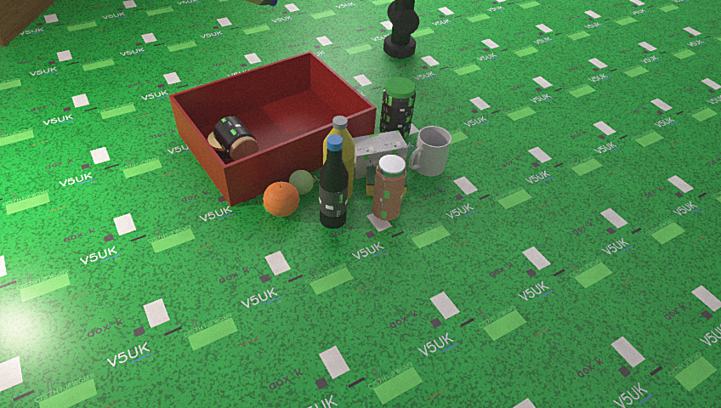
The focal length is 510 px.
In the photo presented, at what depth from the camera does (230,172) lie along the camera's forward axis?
108.8 centimetres

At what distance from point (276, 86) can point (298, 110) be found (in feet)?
0.292

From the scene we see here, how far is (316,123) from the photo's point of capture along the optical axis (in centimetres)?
136.9

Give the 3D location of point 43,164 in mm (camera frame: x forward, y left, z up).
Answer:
(1214, 751, 94)

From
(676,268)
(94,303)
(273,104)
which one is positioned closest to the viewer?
(94,303)

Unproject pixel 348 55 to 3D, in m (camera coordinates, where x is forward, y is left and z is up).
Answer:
(1.612, 0.039, 0.467)

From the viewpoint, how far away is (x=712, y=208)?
123.7 cm

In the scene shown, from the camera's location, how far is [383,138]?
1.229m

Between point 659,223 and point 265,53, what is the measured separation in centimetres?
118.9

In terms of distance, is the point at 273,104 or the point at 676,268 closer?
the point at 676,268

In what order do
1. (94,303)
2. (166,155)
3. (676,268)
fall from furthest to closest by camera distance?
(166,155) > (676,268) > (94,303)

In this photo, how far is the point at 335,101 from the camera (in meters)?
1.383

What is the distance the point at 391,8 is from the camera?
5.104 feet

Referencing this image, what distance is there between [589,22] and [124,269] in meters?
1.732

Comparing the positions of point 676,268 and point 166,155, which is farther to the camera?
point 166,155

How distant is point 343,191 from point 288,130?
368mm

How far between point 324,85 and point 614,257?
837 mm

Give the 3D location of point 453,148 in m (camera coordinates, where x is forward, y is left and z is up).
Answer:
(1.336, -0.243, 0.145)

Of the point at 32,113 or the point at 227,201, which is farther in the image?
the point at 32,113

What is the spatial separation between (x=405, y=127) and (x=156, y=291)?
70.8 cm

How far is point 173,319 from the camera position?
0.959m

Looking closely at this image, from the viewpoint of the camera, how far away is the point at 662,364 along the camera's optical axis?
95.1 centimetres

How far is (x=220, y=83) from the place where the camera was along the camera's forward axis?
1.283 m
